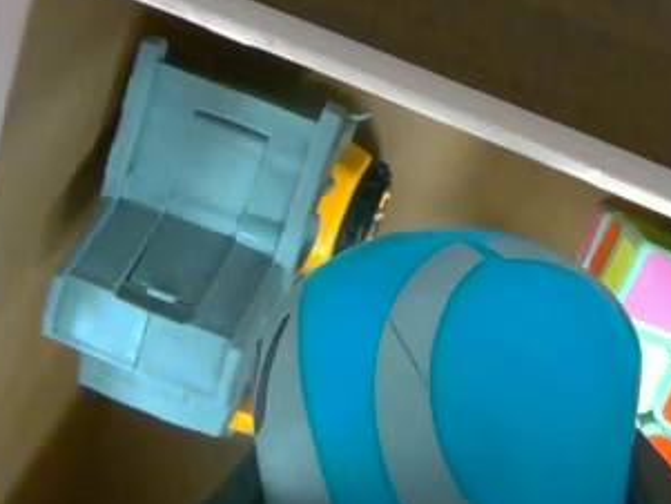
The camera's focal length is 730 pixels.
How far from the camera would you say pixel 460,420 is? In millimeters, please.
Approx. 77 mm.
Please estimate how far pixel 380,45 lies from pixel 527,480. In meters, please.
Approx. 0.160 m.
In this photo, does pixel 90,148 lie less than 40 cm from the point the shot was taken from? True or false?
True.
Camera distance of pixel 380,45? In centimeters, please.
Approx. 21.0 cm.
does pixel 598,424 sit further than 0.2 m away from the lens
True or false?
False.
